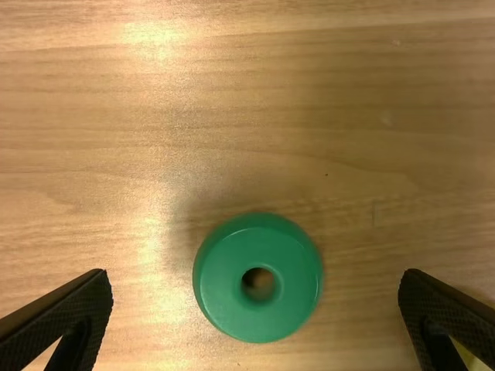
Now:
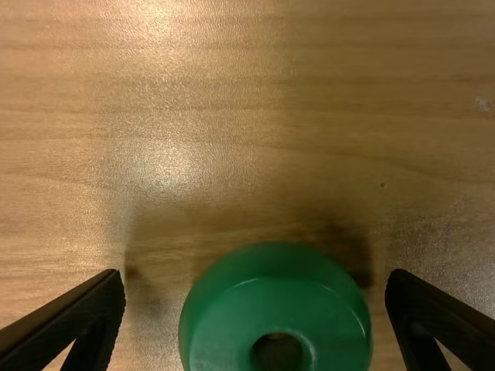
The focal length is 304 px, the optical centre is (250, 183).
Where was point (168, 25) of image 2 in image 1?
[188, 76]
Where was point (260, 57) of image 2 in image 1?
[245, 95]
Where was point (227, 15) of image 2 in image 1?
[225, 70]
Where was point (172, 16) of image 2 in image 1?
[191, 71]
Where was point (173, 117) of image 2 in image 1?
[190, 133]
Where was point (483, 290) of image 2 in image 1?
[401, 247]
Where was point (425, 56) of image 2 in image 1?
[347, 92]
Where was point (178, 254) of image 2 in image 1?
[192, 224]
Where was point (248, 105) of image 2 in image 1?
[238, 124]
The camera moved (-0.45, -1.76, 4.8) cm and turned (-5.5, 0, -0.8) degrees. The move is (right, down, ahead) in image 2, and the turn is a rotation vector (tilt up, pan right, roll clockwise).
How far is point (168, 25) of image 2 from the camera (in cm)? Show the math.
Match in image 1: (188, 76)
Lens distortion: small
With the camera's turn undone = (188, 76) rotated by (5.5, 0, 0.8) degrees = (187, 41)
Parallax in x = 187 - 168 = 19 px
Pixels from centre = 187 - 250 = -63 px
Depth = (focal length * move right - pixels from centre * move ahead) / parallax = (304 * (-0.45) - (-63) * 4.8) / 19 = (-136.8 - (-302.4)) / 19 = 165.6 / 19 = 8.7 cm
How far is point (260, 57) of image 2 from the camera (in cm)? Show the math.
Match in image 1: (245, 95)
Lens distortion: small
With the camera's turn undone = (245, 95) rotated by (5.5, 0, 0.8) degrees = (246, 62)
Parallax in x = 246 - 260 = -14 px
Pixels from centre = 246 - 250 = -4 px
Depth = (focal length * move right - pixels from centre * move ahead) / parallax = (304 * (-0.45) - (-4) * 4.8) / (-14) = (-136.8 - (-19.2)) / (-14) = -117.6 / (-14) = 8.4 cm
